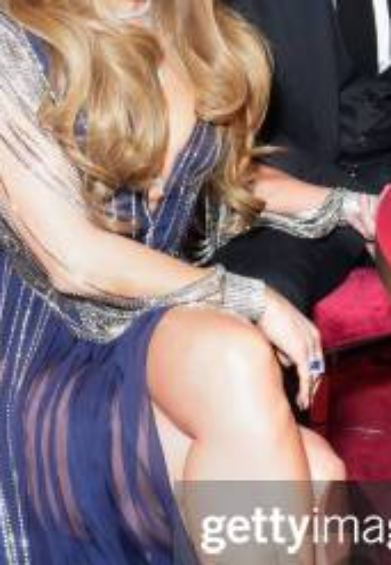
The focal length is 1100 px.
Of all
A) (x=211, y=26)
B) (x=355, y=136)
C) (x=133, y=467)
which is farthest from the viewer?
(x=355, y=136)

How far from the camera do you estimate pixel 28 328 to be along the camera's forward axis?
185cm

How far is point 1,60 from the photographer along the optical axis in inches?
68.6

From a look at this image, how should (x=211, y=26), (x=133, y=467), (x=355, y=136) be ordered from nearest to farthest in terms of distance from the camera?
1. (x=133, y=467)
2. (x=211, y=26)
3. (x=355, y=136)

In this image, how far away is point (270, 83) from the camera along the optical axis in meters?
2.27

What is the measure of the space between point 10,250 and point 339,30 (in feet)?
3.06

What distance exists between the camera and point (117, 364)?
1.68 m

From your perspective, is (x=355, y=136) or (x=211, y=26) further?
(x=355, y=136)

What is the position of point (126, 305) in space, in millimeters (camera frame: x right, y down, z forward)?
(-109, 37, 1775)

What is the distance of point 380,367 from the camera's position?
3.16m

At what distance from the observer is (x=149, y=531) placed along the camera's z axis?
5.47 ft

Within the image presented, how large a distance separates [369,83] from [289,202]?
0.39 m

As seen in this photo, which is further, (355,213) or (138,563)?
(355,213)

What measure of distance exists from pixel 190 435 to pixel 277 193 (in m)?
0.77

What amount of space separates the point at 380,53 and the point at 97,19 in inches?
32.7

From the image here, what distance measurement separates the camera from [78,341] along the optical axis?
186cm

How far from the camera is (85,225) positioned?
1.77 m

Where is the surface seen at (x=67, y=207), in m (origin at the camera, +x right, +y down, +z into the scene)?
(-0.20, -0.12, 1.76)

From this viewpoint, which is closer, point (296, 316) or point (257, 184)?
point (296, 316)

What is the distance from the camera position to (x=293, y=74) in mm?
2348

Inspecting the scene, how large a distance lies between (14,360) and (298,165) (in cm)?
86

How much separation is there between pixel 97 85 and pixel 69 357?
1.44ft

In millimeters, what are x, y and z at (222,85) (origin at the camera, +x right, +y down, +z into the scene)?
(49, -346, 1954)
